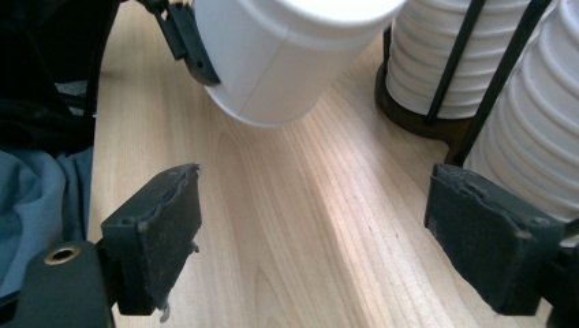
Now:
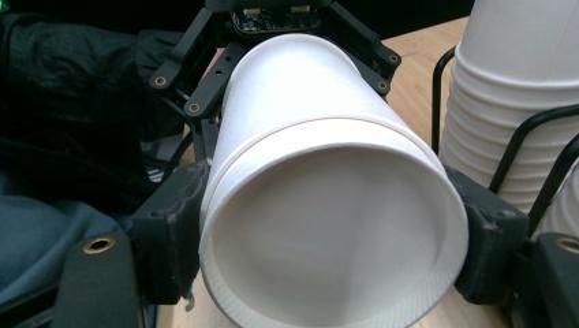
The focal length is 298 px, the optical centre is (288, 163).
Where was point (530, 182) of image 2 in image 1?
[478, 79]
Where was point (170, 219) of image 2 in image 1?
on the gripper
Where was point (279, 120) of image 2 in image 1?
out of view
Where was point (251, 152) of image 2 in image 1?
out of view
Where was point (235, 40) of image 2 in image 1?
out of view
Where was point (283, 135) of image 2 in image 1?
out of view
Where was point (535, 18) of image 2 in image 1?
out of view
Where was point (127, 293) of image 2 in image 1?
on the gripper
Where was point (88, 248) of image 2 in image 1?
on the gripper
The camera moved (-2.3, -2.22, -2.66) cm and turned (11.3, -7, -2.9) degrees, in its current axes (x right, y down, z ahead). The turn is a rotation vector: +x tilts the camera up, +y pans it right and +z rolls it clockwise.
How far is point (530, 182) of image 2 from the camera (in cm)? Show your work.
Same point in image 1: (478, 79)
Lens distortion: small
Without the rotation = (478, 79) rotated by (-11.3, 7, 2.9) degrees = (529, 146)
Disparity in y = 146 − 182 = -36 px
Pixels from centre = 146 − 163 = -17 px
Depth = (focal length × move down − pixels from centre × move ahead) / disparity = (298 × (-2.22) − (-17) × (-2.66)) / (-36) = (-661.56 − 45.22) / (-36) = -706.78 / (-36) = 19.6 cm
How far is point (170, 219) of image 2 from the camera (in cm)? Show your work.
Same point in image 1: it moves with the camera, so can't triangulate
Depth by eye ≈ 6.5 cm
